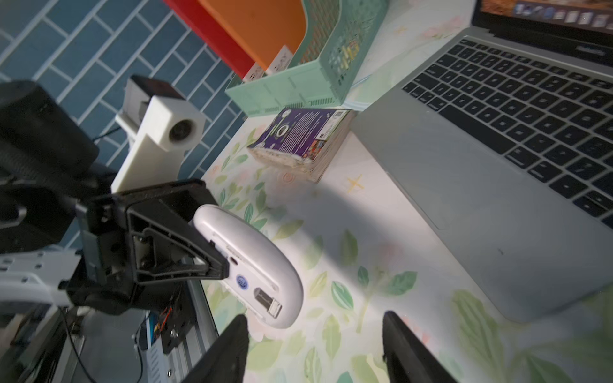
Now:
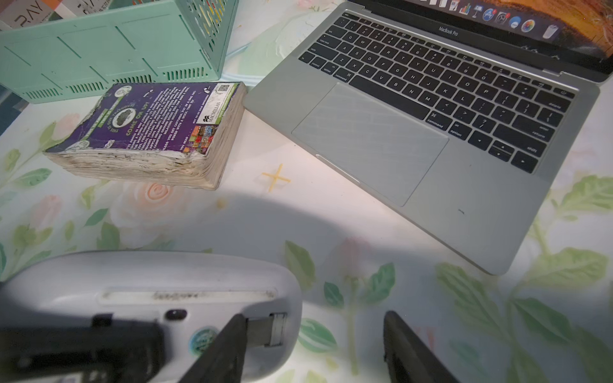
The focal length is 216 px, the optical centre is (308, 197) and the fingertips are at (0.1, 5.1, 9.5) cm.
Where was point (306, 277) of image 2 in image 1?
[350, 257]
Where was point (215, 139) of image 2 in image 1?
[322, 150]
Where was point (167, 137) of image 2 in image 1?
[298, 146]
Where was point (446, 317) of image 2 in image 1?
[445, 334]
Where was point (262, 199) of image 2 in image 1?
[341, 197]
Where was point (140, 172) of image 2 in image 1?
[281, 165]
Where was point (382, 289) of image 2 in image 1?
[399, 288]
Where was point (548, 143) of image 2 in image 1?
out of view
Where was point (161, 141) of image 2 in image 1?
[295, 148]
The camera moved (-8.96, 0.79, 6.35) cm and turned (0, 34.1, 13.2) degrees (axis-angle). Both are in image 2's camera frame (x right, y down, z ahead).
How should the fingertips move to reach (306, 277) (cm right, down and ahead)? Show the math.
Match in image 1: (350, 257)
Lens distortion: small
Without the rotation = (350, 257) rotated by (0, -34.1, -13.2) degrees = (231, 264)
Parallax in x = 231 - 306 = -75 px
Pixels from centre = 231 - 308 = -77 px
Depth = (focal length × move right - pixels from centre × move ahead) / parallax = (216 × (-8.96) - (-77) × 6.35) / (-75) = (-1935.36 - (-488.95)) / (-75) = -1446.41 / (-75) = 19.3 cm
Right of the camera ≈ -0.2 cm
Down from the camera ≈ 6.6 cm
Offset = (right, down, depth) - fingertips = (-0.2, 6.6, 19.3) - (0.1, 5.1, 9.5) = (-0.3, 1.5, 9.8) cm
Would the fingertips close on that exact spot? no
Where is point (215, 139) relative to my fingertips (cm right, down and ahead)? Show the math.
Match in image 1: (322, 150)
Lens distortion: small
Without the rotation = (322, 150) rotated by (0, -34.1, -13.2) degrees = (168, 156)
Parallax in x = 168 - 215 = -47 px
Pixels from centre = 168 - 308 = -140 px
Depth = (focal length × move right - pixels from centre × move ahead) / parallax = (216 × (-8.96) - (-140) × 6.35) / (-47) = (-1935.36 - (-889)) / (-47) = -1046.36 / (-47) = 22.3 cm
Right of the camera ≈ -9.6 cm
Down from the camera ≈ -5.7 cm
Offset = (right, down, depth) - fingertips = (-9.6, -5.7, 22.3) - (0.1, 5.1, 9.5) = (-9.7, -10.8, 12.8) cm
Would the fingertips close on that exact spot? no
